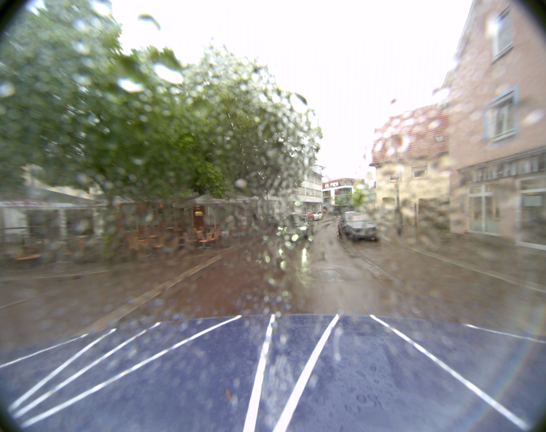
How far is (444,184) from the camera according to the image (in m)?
15.8

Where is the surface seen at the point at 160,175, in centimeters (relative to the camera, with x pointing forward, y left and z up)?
(802, 475, 179)

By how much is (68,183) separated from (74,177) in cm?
48

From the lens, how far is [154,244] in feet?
26.5

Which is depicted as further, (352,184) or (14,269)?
(352,184)

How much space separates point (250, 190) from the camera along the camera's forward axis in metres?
15.7

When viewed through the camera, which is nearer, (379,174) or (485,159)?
(485,159)

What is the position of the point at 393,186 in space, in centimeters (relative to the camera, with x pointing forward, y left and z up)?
(1798, -1116, 296)

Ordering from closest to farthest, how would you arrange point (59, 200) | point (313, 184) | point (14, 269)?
point (14, 269) < point (59, 200) < point (313, 184)

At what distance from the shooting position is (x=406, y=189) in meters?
17.4

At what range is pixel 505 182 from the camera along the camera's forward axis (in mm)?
6584

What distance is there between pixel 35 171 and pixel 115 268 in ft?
14.7

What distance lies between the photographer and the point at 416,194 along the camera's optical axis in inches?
667

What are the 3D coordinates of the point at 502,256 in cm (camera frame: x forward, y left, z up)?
(661, -787, -132)

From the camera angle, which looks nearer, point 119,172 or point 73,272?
point 119,172

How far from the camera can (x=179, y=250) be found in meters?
9.30

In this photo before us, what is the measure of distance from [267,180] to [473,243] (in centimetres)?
1428

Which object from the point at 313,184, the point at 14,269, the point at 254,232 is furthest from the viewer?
the point at 313,184

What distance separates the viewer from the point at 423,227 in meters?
12.6

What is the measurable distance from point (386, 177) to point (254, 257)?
16.7 m

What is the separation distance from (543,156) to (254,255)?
949 centimetres

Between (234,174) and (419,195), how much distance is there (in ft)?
52.5

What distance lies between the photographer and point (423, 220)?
1257cm
